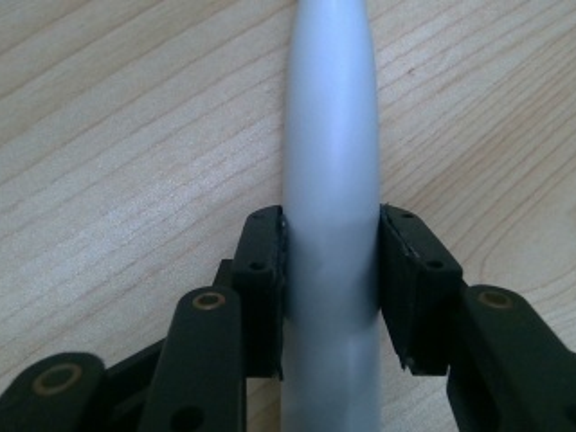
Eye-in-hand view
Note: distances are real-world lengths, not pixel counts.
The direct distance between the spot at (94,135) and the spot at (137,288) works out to 4.5 cm.
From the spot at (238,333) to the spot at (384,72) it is 9.1 cm.
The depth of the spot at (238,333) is 6.2 cm.
